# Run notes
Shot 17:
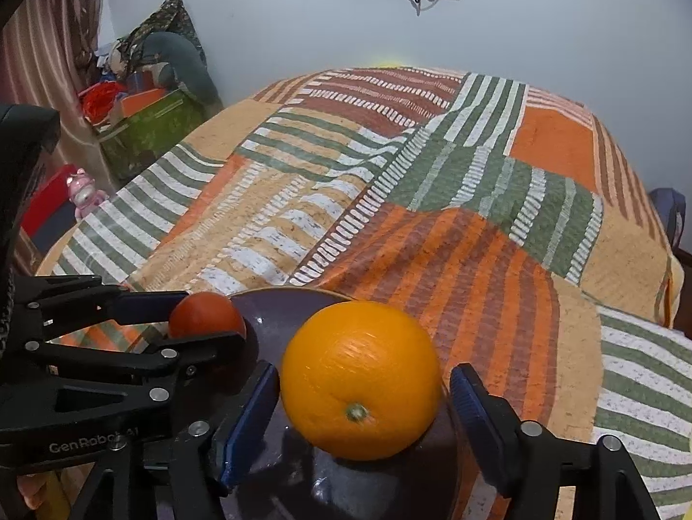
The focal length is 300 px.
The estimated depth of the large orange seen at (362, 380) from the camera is 9 cm.
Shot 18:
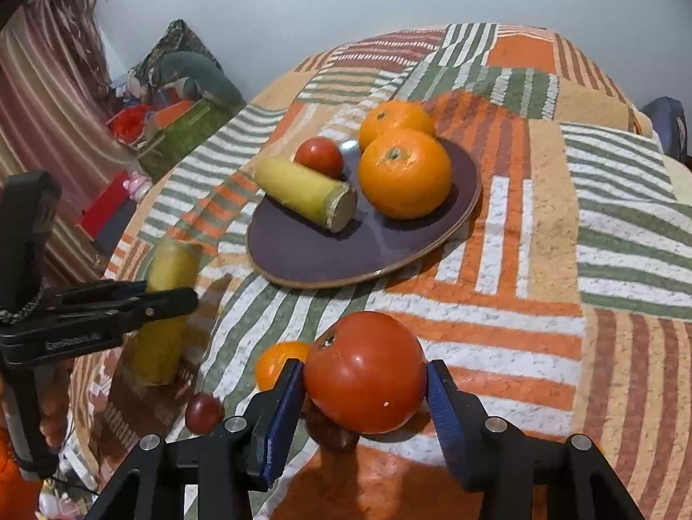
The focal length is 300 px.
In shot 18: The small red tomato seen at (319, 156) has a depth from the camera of 24 cm.
